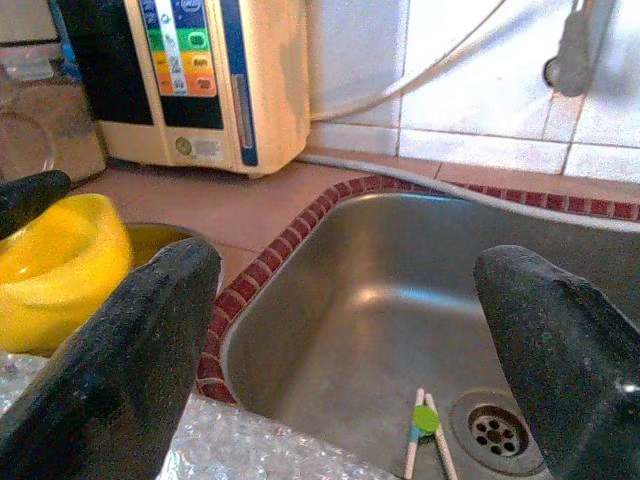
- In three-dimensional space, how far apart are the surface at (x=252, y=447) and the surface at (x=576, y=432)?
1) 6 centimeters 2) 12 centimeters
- 2
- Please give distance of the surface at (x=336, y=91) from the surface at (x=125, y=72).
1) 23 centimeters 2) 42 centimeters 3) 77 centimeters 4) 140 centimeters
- 1
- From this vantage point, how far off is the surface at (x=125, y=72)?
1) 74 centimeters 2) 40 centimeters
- 2
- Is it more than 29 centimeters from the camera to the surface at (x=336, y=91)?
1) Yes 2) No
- 1
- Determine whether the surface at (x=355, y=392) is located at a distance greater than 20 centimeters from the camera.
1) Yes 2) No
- 1
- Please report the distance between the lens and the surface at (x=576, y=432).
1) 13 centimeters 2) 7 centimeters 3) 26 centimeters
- 2
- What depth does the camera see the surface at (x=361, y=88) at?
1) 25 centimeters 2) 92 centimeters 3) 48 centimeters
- 3
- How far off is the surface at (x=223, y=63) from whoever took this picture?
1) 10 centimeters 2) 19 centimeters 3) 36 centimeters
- 3
